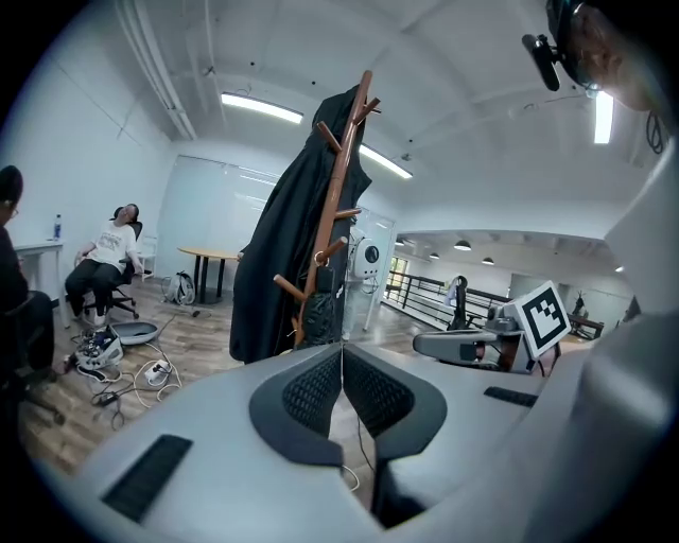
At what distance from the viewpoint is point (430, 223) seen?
377.5 centimetres

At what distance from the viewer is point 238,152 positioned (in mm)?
2444

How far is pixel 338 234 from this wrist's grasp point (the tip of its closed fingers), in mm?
344

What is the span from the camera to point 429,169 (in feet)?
10.63

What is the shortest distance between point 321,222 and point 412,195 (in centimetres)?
491.3

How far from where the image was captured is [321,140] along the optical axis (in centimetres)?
37.8

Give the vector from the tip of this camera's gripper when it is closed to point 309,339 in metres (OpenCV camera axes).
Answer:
(-0.076, 0.100, 0.221)

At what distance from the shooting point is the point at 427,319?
3.68 m

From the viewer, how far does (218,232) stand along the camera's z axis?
8.476 feet

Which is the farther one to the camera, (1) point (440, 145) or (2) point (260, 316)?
(1) point (440, 145)

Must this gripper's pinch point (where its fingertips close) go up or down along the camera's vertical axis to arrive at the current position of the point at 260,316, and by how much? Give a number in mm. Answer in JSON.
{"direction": "down", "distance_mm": 76}

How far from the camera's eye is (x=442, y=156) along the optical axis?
270.8cm

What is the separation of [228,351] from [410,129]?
4570mm

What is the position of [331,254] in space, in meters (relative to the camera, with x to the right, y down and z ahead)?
(-0.020, -0.036, 0.351)

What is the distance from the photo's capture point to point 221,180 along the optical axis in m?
2.44

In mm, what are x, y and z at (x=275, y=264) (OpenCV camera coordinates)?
(-171, -14, 403)

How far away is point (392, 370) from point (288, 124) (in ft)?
13.81

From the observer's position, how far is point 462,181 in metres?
3.06

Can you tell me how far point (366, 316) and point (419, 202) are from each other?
3.54 m

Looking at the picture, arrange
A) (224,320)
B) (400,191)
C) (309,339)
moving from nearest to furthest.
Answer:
(309,339) → (224,320) → (400,191)

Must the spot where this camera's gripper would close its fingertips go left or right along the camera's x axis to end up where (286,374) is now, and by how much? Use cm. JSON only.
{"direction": "left", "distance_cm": 3.3}

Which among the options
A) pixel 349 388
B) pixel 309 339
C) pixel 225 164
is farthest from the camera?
pixel 225 164

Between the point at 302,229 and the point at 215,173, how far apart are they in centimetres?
349.1

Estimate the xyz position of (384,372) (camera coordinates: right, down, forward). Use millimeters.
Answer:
(22, 51, 69)

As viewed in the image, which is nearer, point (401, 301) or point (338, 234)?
point (338, 234)

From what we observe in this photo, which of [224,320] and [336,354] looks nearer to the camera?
[336,354]

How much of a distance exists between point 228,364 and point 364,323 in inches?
82.17
